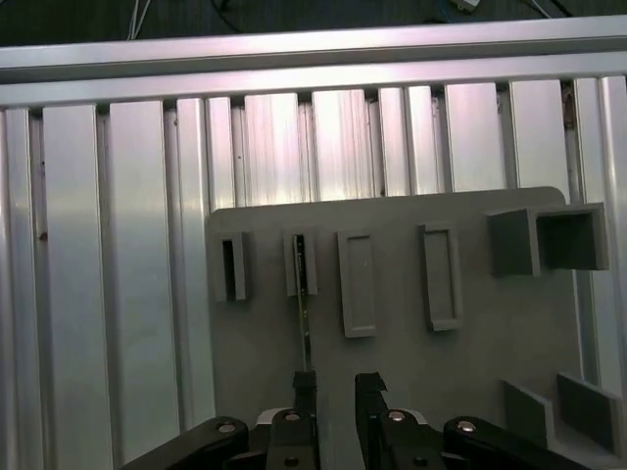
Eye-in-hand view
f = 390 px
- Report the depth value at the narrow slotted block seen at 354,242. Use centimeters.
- roughly 21.1 centimeters
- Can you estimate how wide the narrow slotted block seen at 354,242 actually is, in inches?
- roughly 0.7 inches
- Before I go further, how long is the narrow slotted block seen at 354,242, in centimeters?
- roughly 5.6 centimeters
